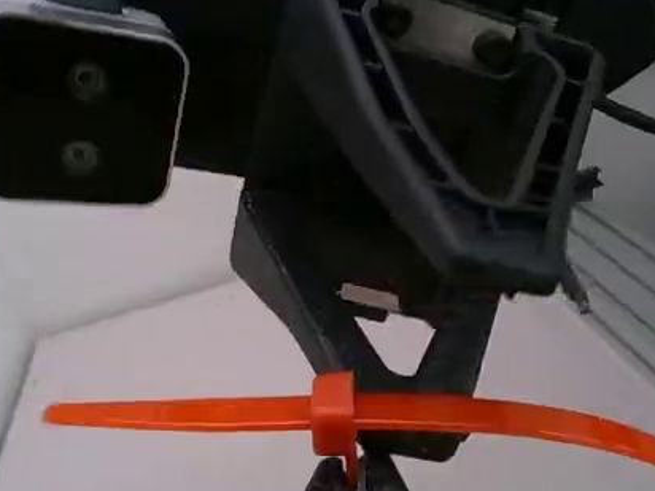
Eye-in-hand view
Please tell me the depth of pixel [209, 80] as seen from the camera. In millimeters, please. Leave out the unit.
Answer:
159
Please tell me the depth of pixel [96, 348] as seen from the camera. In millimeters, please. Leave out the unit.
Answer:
868
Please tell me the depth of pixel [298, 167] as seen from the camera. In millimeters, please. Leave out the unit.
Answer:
148
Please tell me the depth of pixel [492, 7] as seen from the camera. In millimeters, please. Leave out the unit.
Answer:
145
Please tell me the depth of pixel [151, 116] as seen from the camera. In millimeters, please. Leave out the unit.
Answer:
140
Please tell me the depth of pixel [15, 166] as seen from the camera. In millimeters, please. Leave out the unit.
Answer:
134
